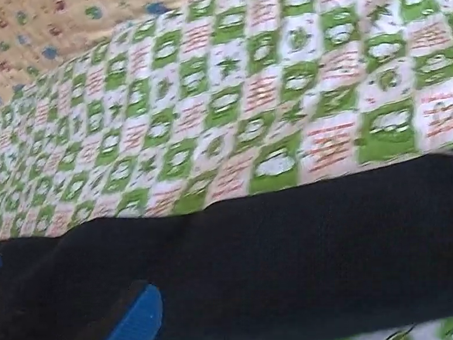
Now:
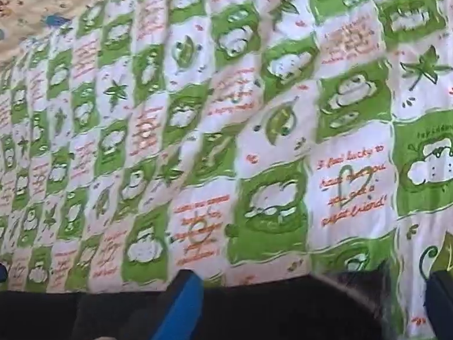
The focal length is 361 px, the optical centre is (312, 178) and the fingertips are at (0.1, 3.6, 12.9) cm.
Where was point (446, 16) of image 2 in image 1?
out of view
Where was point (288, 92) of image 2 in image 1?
[389, 64]
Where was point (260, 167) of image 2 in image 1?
[377, 104]
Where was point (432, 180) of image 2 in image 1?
out of view
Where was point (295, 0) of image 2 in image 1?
[389, 6]
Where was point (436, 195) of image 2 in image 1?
out of view
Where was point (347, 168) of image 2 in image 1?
[440, 103]
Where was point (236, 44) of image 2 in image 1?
[340, 36]
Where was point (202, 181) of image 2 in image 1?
[331, 114]
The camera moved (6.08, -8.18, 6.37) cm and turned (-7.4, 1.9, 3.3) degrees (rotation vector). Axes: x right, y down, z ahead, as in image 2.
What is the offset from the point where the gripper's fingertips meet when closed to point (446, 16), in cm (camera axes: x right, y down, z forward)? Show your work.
In image 1: out of view, so can't triangulate
Depth by eye ≈ 18.2 cm
Right of the camera ≈ 7.7 cm
Down from the camera ≈ -9.3 cm
From the fingertips = (right, down, depth) - fingertips = (7.7, -9.3, 18.2) - (0.1, 3.6, 12.9) = (7.6, -12.9, 5.3) cm
Would the fingertips close on that exact spot? no
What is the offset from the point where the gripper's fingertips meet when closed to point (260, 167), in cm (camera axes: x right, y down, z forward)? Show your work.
In image 1: (377, 104)
Lens distortion: small
With the camera's turn undone = (377, 104) rotated by (7.4, -1.9, -3.3) degrees = (361, 51)
Shift in y = 51 - 167 = -116 px
Pixels from centre = 51 - 178 = -127 px
Depth = (focal length * move down - pixels from centre * move ahead) / shift = (361 * (-8.18) - (-127) * 6.37) / (-116) = (-2952.98 - (-808.99)) / (-116) = -2143.99 / (-116) = 18.5 cm
Right of the camera = (x - centre x) * depth / focal length = (260 - 312) * 18.5 / 361 = -2.7 cm
Down from the camera = (y - centre y) * depth / focal length = (167 - 178) * 18.5 / 361 = -0.6 cm
From the fingertips = (right, down, depth) - fingertips = (-2.7, -0.6, 18.5) - (0.1, 3.6, 12.9) = (-2.8, -4.2, 5.6) cm
Would the fingertips close on that exact spot? no
